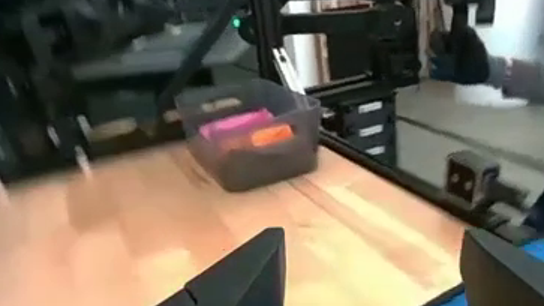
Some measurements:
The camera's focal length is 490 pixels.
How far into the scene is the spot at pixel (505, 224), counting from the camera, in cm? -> 40.5 centimeters.
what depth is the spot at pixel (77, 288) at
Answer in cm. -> 38.2 centimeters from the camera.
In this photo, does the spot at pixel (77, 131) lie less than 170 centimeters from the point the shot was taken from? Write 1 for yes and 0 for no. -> 1
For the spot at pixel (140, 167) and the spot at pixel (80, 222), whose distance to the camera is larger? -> Farther: the spot at pixel (140, 167)
